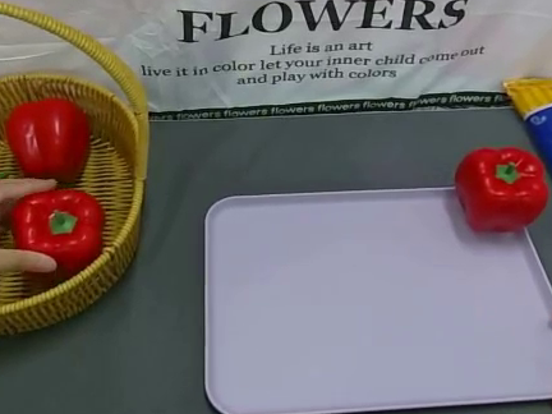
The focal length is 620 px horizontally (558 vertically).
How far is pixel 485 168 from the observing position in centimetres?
55.3

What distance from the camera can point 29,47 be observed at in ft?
1.93

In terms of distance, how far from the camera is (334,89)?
2.286 ft

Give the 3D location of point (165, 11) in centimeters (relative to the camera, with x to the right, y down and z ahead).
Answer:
(-10.9, -21.2, 58.1)

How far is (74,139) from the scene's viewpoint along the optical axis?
60.2 cm

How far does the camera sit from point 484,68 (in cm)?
69.8

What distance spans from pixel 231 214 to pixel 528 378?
29.3 centimetres

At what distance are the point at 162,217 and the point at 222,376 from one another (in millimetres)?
173

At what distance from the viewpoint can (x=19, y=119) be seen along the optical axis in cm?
57.7

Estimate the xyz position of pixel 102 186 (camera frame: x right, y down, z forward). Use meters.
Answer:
(-0.172, -0.024, 0.617)

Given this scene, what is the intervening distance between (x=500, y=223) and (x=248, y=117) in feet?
0.98

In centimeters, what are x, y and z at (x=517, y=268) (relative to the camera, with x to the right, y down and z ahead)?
(22.2, 6.0, 58.9)

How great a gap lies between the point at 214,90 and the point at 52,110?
6.88 inches

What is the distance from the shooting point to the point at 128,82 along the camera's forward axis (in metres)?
0.44

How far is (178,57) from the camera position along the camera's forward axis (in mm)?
632

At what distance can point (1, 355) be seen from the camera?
54.2 centimetres
